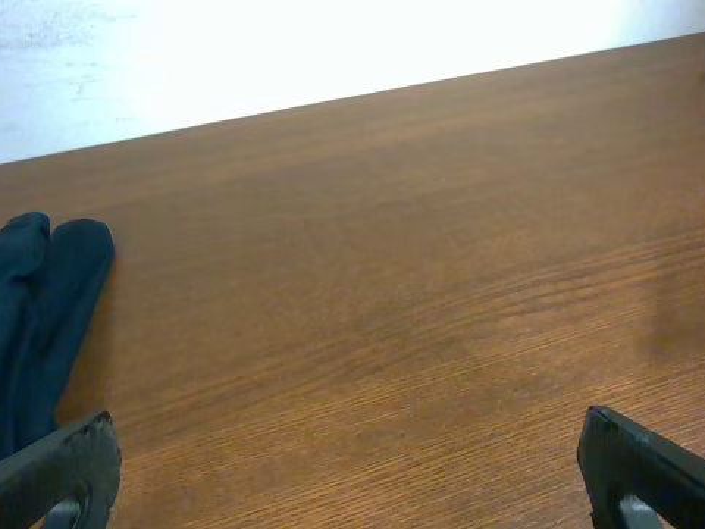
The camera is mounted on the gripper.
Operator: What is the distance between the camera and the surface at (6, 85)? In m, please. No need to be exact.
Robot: It's roughly 0.50 m from the lens.
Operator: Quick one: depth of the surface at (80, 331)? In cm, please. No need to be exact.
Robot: Maybe 32 cm.
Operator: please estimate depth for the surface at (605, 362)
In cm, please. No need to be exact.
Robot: 28 cm from the camera.
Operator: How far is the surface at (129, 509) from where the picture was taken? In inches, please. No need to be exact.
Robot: About 9 in from the camera.
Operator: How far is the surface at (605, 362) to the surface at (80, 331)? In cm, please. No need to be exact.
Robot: My estimate is 34 cm.
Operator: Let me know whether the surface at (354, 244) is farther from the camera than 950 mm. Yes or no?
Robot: no
